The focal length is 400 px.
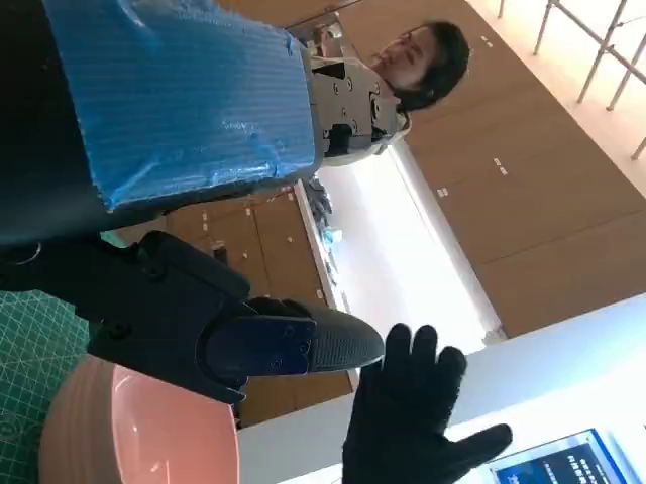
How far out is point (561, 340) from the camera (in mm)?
915

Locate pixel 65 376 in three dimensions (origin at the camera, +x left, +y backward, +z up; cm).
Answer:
(22.5, -34.3, -11.6)

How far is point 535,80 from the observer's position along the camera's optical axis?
221.9 cm

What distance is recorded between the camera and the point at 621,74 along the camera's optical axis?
2487 mm

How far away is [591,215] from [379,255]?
1.04 m

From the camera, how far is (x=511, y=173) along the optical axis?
1.97m

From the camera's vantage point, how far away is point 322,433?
930 millimetres

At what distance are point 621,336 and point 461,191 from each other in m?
1.22

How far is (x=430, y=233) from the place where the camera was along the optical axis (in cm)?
206.1

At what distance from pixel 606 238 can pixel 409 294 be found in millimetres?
911

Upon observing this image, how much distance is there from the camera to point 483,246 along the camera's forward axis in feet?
6.02

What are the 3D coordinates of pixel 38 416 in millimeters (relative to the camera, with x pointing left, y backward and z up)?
(218, -302, -133)

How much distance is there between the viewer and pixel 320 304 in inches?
75.01

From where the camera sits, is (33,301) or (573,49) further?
(573,49)

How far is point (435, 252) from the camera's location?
204.7 cm

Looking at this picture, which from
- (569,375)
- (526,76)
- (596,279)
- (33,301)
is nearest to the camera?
(33,301)

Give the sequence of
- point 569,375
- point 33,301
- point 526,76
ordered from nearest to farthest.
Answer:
point 33,301 → point 569,375 → point 526,76

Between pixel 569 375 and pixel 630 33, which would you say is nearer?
pixel 569 375

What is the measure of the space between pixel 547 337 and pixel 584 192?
1.23 meters

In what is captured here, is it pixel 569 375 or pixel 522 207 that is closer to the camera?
pixel 569 375

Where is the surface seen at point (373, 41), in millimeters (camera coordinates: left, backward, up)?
(-363, -2736, 1410)

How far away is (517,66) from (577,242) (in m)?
1.19

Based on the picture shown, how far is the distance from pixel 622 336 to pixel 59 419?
3.469 ft
